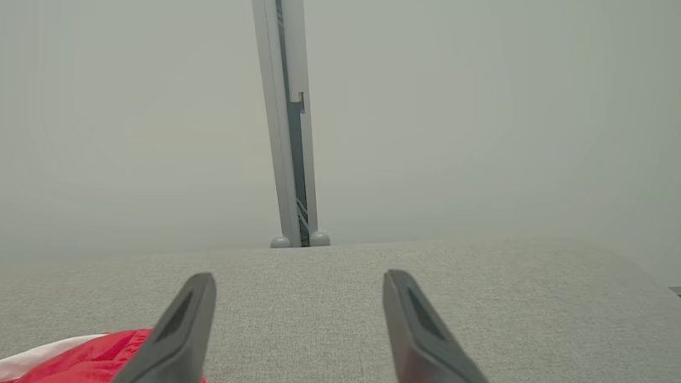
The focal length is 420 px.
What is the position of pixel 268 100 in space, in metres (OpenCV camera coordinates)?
(-0.122, -0.150, 0.713)

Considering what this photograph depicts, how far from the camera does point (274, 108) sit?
0.720 metres

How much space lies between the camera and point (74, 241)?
2.522ft

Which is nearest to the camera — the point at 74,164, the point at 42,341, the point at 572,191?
the point at 42,341

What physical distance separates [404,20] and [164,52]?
0.377m

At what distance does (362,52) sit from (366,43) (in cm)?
1.3

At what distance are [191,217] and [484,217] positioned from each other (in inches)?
21.79

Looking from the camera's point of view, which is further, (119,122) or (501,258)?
(119,122)

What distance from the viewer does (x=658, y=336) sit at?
34.8 cm

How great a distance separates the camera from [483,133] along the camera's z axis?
75.7 cm

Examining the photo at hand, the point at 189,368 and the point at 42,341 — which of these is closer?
the point at 189,368

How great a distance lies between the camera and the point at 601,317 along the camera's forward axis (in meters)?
0.370

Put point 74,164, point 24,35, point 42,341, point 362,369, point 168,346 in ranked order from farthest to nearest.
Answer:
point 74,164 > point 24,35 > point 42,341 > point 362,369 > point 168,346

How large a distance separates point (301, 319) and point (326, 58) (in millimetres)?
472

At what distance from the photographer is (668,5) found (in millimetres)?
698

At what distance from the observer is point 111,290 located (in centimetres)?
41.1

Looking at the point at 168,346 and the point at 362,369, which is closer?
the point at 168,346

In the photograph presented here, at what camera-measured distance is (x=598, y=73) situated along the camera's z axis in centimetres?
73.0

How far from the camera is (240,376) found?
0.954 feet

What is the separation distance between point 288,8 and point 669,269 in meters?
0.872

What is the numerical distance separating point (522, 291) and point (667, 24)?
1.841 feet

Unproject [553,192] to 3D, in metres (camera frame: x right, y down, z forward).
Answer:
(0.380, 0.005, 0.801)

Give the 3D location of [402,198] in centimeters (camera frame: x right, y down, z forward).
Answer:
(11.2, 1.5, 79.5)
